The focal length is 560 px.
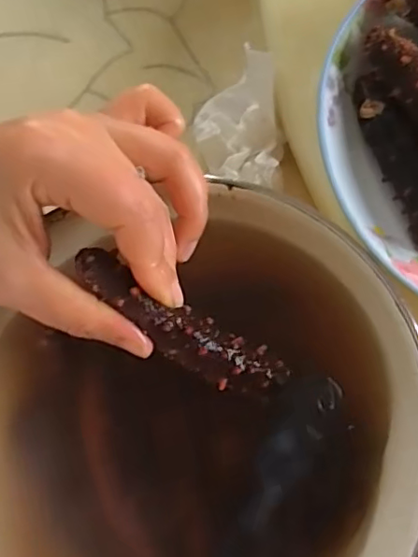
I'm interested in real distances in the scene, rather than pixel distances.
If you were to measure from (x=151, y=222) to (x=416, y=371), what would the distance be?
0.393 ft

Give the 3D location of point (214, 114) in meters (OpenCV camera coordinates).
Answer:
(0.004, -0.095, 0.320)

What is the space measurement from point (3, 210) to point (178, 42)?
19.2 cm

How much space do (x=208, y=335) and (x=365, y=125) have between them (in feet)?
0.405

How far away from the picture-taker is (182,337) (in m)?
0.229

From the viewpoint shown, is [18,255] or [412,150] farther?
[412,150]

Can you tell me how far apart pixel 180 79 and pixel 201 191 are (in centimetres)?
14.0

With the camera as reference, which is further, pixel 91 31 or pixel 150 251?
pixel 91 31

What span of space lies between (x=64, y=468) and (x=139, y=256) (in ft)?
0.396

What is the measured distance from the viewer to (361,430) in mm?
251

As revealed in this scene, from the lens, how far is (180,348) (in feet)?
0.760

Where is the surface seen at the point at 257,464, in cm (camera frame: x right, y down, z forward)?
(2.0, 7.2, 22.6)

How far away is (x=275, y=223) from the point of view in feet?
0.815

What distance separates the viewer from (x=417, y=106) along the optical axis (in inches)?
9.21

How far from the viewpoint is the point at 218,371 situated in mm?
237

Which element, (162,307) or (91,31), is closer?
(162,307)

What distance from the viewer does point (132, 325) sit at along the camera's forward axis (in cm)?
22.6

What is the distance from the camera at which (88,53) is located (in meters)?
0.358

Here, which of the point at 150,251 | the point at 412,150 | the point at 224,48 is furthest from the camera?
the point at 224,48

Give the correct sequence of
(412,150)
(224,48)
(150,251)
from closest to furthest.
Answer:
(150,251) < (412,150) < (224,48)

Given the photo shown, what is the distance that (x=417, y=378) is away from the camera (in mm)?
220

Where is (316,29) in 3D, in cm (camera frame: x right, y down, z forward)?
(5.8, -13.6, 28.9)
